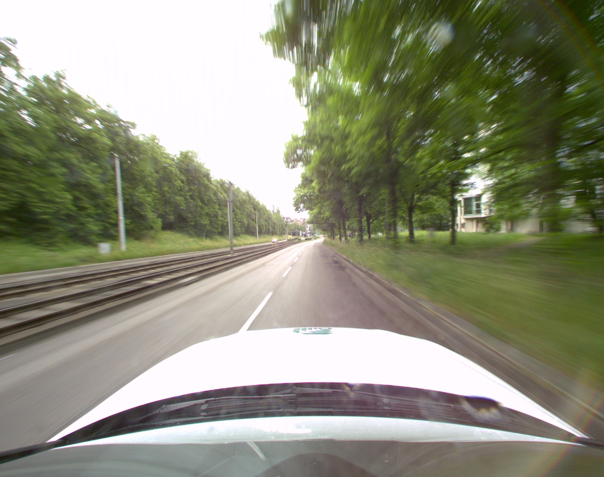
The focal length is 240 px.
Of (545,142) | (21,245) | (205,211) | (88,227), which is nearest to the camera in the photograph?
(545,142)

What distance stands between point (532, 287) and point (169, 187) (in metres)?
47.4

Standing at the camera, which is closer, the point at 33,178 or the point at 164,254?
the point at 33,178

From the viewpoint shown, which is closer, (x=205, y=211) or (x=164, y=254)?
(x=164, y=254)

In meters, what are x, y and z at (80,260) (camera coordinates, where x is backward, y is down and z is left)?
(-20.62, 1.82, 18.44)

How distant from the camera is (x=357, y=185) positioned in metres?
15.5

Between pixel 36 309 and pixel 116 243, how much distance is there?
2494 centimetres

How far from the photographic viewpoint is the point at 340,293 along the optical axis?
655cm

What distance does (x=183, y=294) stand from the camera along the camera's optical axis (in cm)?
699

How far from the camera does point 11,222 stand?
1844 centimetres

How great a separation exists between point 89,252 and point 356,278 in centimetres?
2495

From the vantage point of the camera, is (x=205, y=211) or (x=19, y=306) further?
(x=205, y=211)

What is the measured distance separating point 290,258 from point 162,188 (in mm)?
30587

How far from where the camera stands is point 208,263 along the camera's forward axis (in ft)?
51.1

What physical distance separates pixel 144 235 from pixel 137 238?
912 millimetres

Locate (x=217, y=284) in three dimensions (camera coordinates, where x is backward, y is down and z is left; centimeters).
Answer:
(-840, 157, 292)

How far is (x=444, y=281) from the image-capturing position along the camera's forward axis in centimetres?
487

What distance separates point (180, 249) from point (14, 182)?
1785 centimetres

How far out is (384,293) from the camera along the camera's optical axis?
6.28 metres

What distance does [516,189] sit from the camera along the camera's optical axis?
16318 mm

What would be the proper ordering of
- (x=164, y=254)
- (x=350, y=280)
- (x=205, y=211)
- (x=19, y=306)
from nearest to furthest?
(x=19, y=306) → (x=350, y=280) → (x=164, y=254) → (x=205, y=211)

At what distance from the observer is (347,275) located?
31.5 feet

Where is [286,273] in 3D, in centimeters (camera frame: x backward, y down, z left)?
(-1042, 150, 65)
